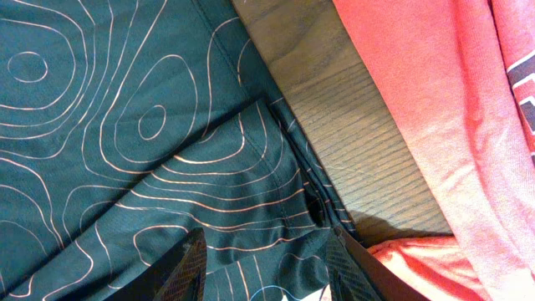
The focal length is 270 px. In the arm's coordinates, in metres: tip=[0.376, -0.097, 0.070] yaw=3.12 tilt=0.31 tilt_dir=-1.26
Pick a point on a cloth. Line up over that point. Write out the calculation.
Cloth: at (430, 46)
Spot straight below the gripper: (278, 188)
Gap right in the image ≈ 0.082 m
Gap up in the image ≈ 0.084 m
Image right, in the arm's axes = (cos(yaw), sin(yaw)) = (cos(3.12), sin(3.12)) = (-1.000, 0.022)
Image up, in the arm's axes = (-sin(yaw), cos(yaw)) = (-0.022, -1.000)
Move = gap right · image right + gap up · image up = 0.082 · (-1.000, 0.022) + 0.084 · (-0.022, -1.000) = (-0.084, -0.082) m
Goal = tip + move = (0.376, -0.097) + (-0.084, -0.082) = (0.292, -0.179) m
Distance to move = √((-0.084)² + (-0.082)²) = 0.117 m
Lined up to begin with (within 0.02 m)? 0.117 ≥ 0.02, so no
